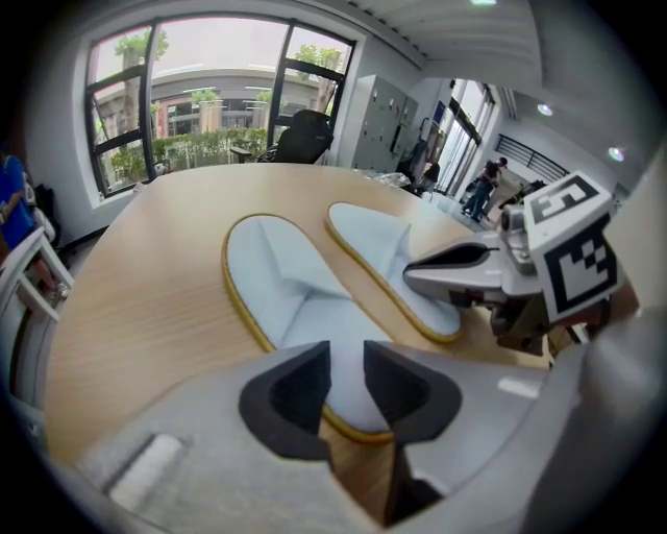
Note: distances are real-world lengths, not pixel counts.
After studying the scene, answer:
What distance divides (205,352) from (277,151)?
107.5 centimetres

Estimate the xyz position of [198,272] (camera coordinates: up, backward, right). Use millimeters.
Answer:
(-8, -121, -135)

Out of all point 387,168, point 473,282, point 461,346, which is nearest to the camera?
point 473,282

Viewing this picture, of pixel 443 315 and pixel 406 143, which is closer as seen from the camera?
pixel 443 315

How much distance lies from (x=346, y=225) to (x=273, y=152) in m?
1.269

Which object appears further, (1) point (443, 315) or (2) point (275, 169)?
(2) point (275, 169)

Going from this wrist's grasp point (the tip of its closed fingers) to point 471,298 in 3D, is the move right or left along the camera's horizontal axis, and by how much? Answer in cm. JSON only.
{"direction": "right", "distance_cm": 10.2}

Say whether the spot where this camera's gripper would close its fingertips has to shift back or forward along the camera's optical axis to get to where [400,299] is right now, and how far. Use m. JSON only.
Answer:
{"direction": "forward", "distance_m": 0.041}

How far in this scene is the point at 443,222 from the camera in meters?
0.426

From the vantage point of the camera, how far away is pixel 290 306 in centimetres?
12.5

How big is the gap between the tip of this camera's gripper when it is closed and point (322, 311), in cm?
3.3

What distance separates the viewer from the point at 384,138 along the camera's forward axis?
1.677m

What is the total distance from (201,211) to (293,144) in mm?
884

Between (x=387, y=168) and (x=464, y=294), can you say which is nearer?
(x=464, y=294)

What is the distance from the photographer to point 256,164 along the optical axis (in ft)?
1.631

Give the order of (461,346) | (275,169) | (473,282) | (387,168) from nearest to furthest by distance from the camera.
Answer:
1. (473,282)
2. (461,346)
3. (275,169)
4. (387,168)

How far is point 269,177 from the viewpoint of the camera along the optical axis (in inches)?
14.92

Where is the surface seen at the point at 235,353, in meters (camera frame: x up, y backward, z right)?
(-0.060, -0.085, -0.070)

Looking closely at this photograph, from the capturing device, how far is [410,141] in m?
2.074

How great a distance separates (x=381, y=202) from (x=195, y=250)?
407mm

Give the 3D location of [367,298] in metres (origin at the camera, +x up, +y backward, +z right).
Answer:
(-0.034, -0.149, 0.027)

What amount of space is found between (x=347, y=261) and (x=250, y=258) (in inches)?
4.18

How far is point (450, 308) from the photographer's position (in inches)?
6.13

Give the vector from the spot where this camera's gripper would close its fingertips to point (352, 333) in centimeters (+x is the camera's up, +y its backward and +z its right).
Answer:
(-0.3, -1.0, 0.3)

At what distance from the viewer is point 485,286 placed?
93mm

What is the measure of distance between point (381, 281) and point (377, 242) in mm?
68

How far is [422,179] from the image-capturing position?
2.859 meters
